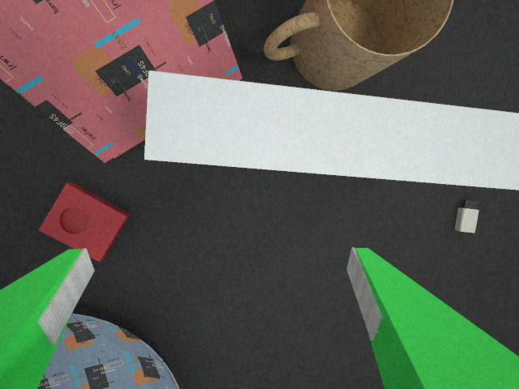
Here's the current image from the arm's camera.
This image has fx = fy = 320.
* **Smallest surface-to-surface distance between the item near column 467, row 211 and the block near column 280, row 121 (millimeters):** 98
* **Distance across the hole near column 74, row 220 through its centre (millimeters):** 25
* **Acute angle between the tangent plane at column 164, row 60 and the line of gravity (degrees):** 38
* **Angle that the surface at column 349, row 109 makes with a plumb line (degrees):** 90
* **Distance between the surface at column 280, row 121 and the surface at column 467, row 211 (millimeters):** 290
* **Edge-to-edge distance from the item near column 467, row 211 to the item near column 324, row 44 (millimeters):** 170
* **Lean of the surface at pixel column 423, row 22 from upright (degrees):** 0
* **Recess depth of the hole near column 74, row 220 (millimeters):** 5
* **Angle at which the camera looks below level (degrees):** 81
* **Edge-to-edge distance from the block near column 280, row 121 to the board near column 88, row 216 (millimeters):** 73
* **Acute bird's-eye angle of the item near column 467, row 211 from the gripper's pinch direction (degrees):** 83
